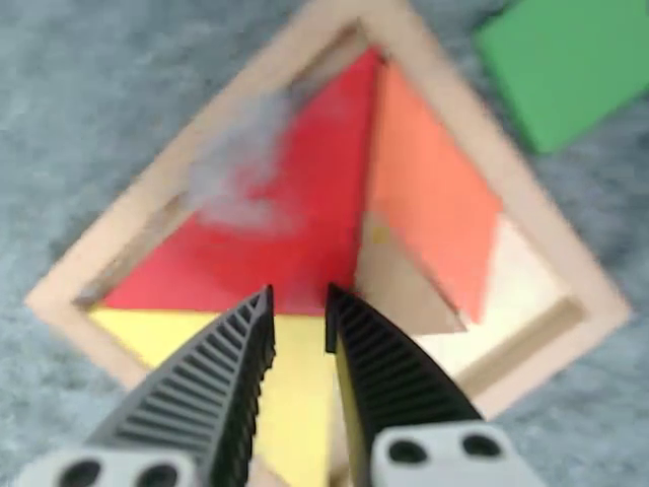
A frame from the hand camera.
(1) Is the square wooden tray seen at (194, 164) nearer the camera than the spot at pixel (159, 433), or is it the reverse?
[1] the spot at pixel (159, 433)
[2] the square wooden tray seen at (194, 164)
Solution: 1
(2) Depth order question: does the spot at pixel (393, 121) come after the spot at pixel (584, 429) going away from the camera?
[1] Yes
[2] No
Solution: 2
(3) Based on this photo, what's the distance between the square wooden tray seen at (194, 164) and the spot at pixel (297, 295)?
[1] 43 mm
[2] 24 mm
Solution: 1
